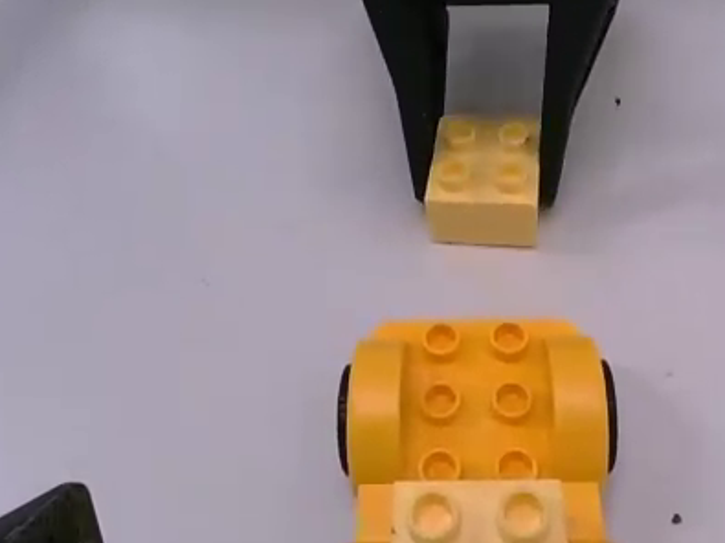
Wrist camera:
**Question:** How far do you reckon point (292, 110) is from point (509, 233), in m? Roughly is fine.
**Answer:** 0.10 m

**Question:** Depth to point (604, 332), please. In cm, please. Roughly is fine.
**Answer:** 19 cm

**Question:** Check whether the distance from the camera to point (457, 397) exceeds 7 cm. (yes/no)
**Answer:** yes

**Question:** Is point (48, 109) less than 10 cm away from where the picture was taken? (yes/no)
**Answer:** no

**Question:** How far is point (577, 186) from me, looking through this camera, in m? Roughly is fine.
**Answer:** 0.22 m

